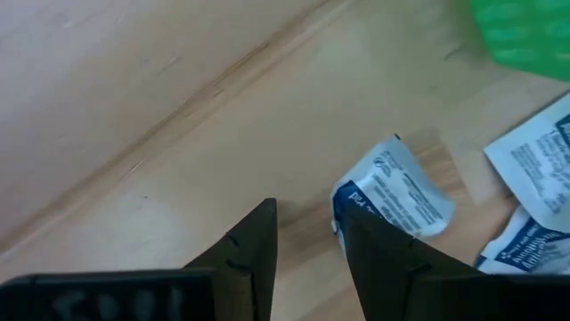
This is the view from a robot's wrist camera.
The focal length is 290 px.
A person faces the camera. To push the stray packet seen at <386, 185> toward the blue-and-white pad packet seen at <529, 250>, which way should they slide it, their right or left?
left
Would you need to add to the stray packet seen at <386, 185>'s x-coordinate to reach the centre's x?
no
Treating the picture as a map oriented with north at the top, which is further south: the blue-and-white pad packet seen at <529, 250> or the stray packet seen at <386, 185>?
the blue-and-white pad packet
